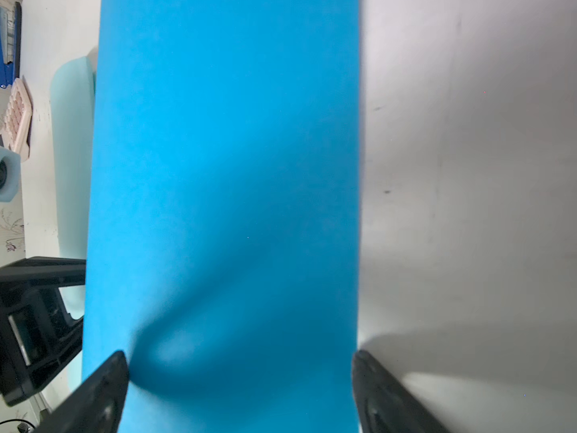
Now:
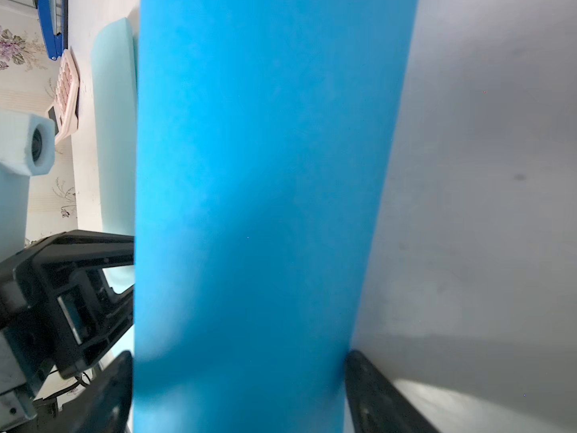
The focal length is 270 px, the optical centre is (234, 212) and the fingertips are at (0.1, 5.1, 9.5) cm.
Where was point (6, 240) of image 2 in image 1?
out of view
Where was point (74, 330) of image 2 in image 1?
[23, 351]
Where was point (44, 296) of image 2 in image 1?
out of view
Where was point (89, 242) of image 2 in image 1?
[45, 265]
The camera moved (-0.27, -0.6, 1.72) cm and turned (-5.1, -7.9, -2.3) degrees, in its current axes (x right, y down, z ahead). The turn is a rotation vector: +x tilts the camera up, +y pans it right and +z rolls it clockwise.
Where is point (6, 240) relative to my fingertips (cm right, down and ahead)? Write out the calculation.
In image 1: out of view, so can't triangulate
Estimated depth: about 14.4 cm
Right of the camera: about -12.3 cm
Down from the camera: about 1.4 cm
Offset = (right, down, depth) - fingertips = (-12.3, 1.4, 14.4) - (0.1, 5.1, 9.5) = (-12.4, -3.7, 4.9) cm
Between the fingers? no
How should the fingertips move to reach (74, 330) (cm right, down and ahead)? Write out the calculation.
In image 1: (23, 351)
Lens distortion: small, but non-square pixels can throw off triangulation
Estimated depth: about 14.3 cm
Right of the camera: about -8.6 cm
Down from the camera: about 5.8 cm
Offset = (right, down, depth) - fingertips = (-8.6, 5.8, 14.3) - (0.1, 5.1, 9.5) = (-8.7, 0.7, 4.8) cm
Between the fingers? no
